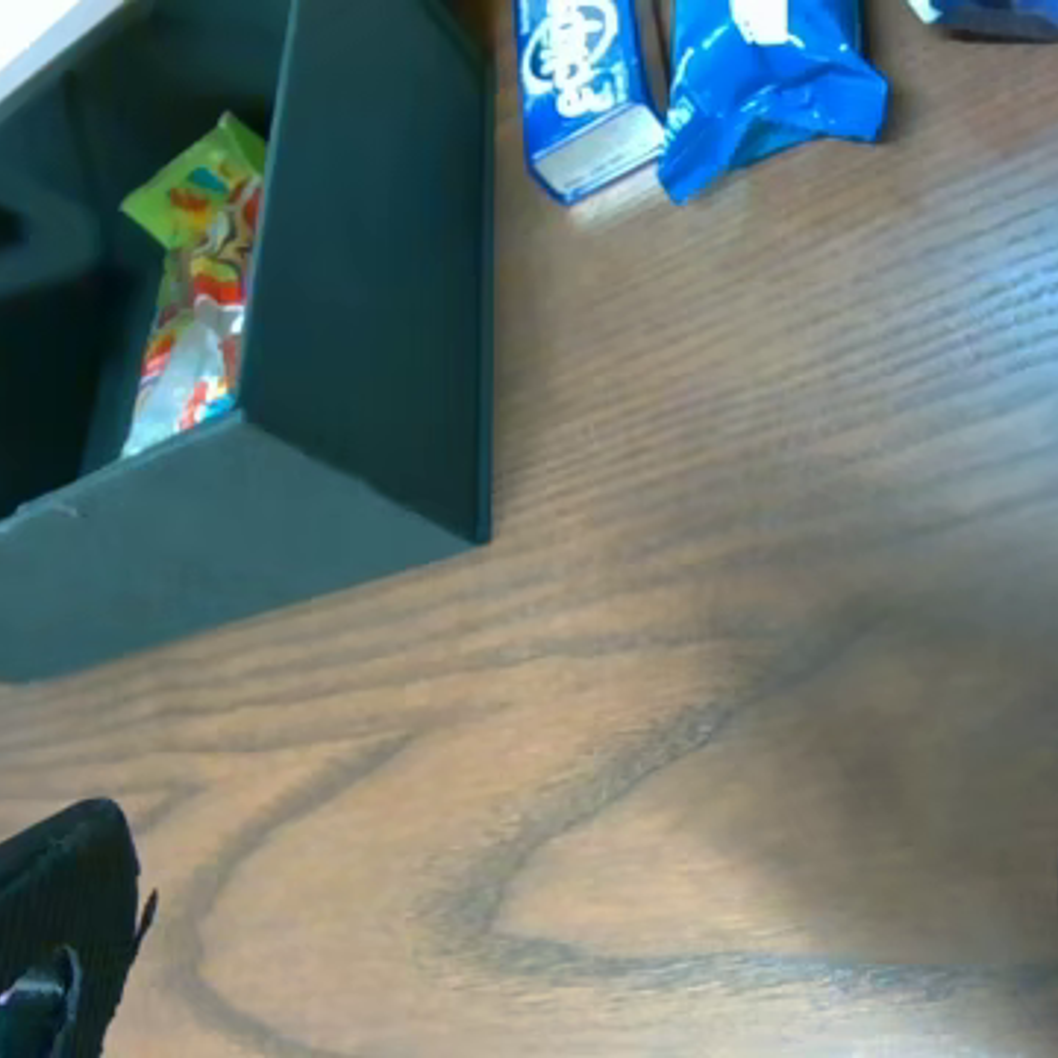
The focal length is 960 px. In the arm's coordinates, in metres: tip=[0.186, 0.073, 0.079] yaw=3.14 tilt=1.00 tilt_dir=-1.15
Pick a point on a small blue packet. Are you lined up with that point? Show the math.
Small blue packet: pixel (780, 86)
Going straight down, the gripper lands at: (869, 920)
Error right in the picture ≈ 0.010 m, ignoring height (the point only appears left of the landing spot because of the viewpoint)
Error up in the picture ≈ 0.173 m
Picture right, in the arm's axes = (cos(yaw), sin(yaw)) = (cos(3.14), sin(3.14)) = (-1.000, 0.002)
Picture up, in the arm's axes = (-sin(yaw), cos(yaw)) = (-0.002, -1.000)
Move = error right × picture right + error up × picture up = 0.010 × (-1.000, 0.002) + 0.173 × (-0.002, -1.000) = (-0.010, -0.173) m
Target = tip + move = (0.186, 0.073) + (-0.010, -0.173) = (0.176, -0.100) m
Distance to move = √((-0.010)² + (-0.173)²) = 0.173 m
Lined up (within 0.02 m)? 0.173 ≥ 0.02, so no
